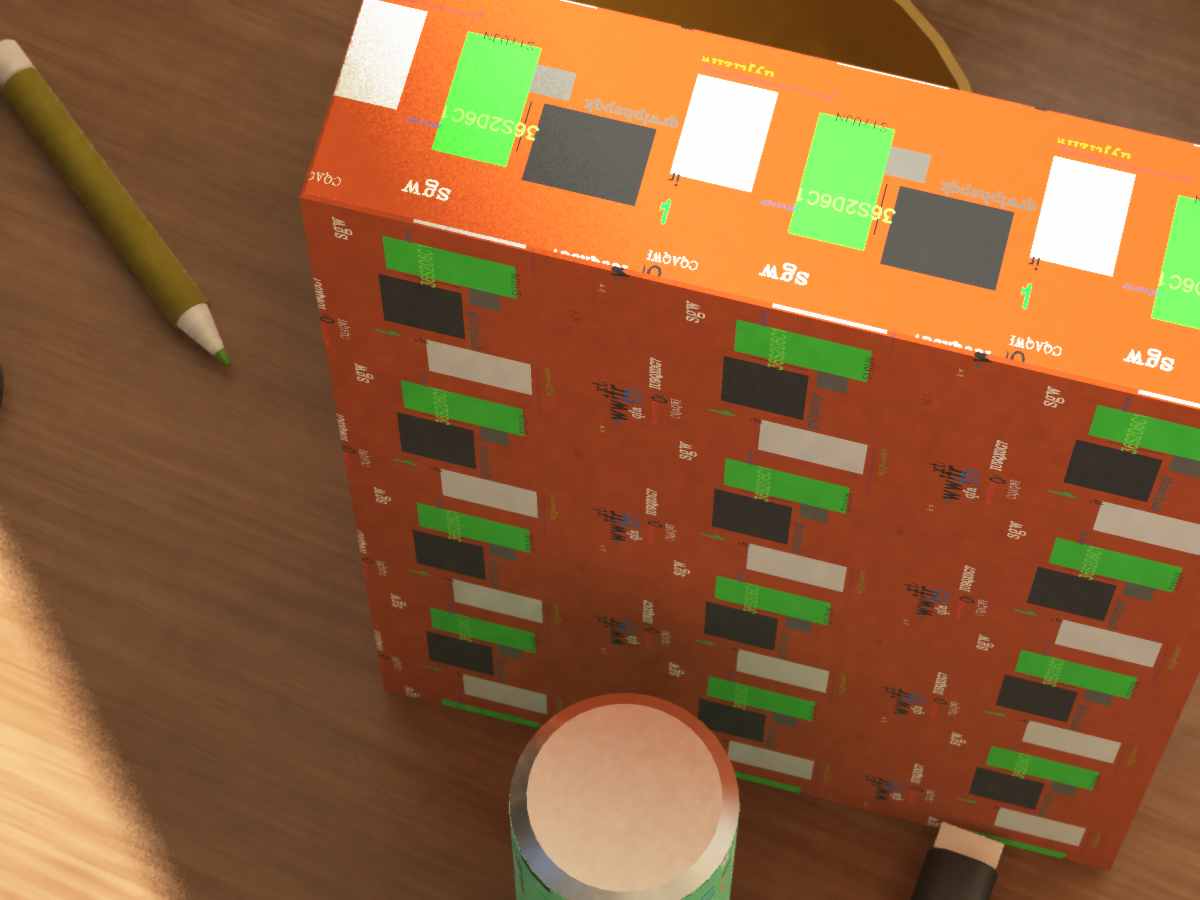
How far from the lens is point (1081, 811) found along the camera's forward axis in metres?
0.952

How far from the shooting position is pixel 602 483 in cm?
83.0

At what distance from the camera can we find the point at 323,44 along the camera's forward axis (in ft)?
3.562

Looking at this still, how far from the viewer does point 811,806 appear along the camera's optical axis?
999 mm

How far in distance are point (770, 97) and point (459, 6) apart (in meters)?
0.065

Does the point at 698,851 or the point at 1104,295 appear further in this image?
the point at 698,851

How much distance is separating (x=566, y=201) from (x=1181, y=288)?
12.0cm

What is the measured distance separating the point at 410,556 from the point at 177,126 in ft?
0.721

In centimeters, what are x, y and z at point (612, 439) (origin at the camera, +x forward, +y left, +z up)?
(80.5, -0.3, 0.2)

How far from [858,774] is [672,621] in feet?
0.316

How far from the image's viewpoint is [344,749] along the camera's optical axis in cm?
100.5

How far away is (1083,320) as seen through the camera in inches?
28.37

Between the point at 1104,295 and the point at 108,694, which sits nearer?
the point at 1104,295

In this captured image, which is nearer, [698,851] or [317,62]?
[698,851]

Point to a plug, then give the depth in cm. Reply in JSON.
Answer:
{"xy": [958, 866], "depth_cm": 97.9}

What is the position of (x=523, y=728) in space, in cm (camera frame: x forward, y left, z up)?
(100.7, 2.1, -7.5)

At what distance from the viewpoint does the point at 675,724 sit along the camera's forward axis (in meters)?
0.867

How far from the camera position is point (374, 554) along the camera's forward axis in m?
0.912
